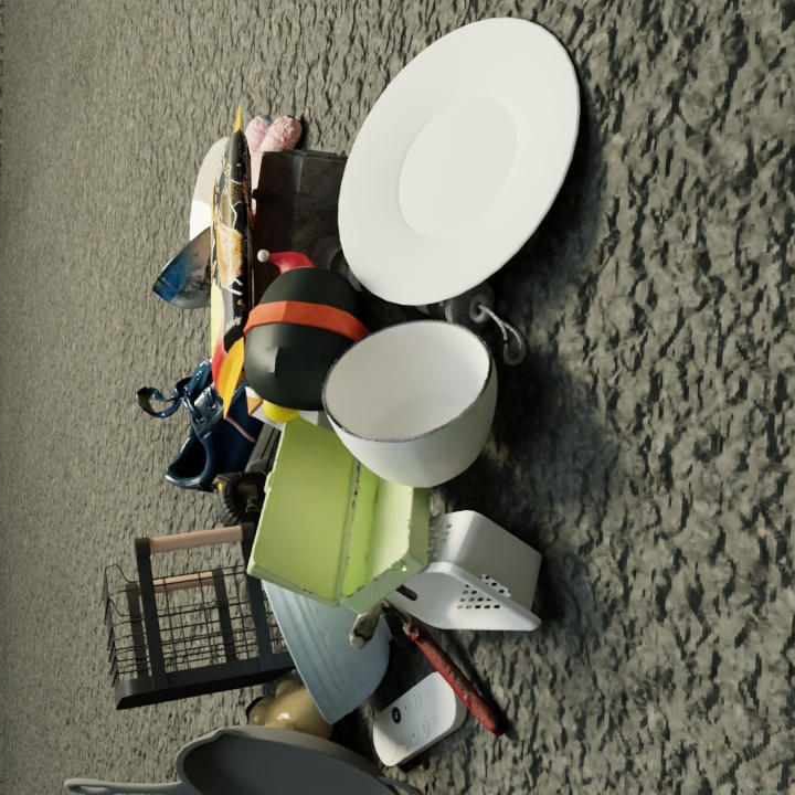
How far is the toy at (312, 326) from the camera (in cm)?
74.8
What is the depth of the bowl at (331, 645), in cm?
82.7
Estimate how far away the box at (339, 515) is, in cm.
72.5
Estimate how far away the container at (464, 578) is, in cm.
68.9
